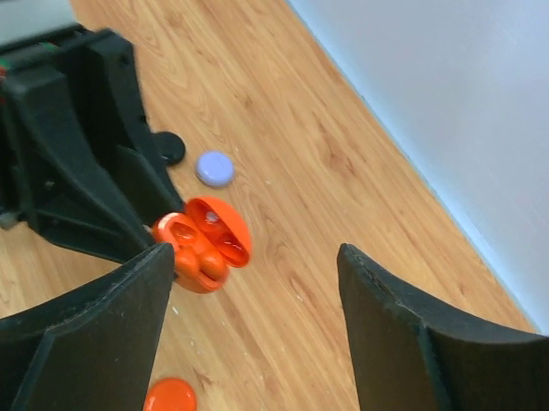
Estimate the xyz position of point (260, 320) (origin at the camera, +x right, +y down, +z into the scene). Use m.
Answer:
(-0.015, 0.131, 0.444)

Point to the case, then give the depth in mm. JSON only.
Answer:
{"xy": [202, 247], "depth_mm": 209}

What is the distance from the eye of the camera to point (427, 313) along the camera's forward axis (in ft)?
0.271

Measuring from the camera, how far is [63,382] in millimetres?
71

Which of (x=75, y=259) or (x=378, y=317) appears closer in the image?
(x=378, y=317)

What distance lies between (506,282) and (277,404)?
48.0 cm

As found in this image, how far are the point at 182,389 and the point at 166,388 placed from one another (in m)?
0.015

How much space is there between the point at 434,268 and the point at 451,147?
0.718 ft

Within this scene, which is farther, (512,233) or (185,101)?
(512,233)

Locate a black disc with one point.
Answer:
(166, 148)

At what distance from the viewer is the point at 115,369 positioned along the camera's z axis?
95mm

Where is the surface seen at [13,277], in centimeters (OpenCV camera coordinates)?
(-24.5, 6.8, 36.1)

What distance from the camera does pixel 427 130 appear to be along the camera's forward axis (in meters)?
0.697

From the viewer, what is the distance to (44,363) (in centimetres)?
6.5

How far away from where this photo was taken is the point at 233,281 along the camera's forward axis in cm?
45.4

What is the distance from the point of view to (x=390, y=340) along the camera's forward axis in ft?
0.283

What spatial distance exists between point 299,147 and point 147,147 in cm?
41.6

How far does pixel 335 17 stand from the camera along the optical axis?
76.2cm

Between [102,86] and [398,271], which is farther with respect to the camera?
[398,271]
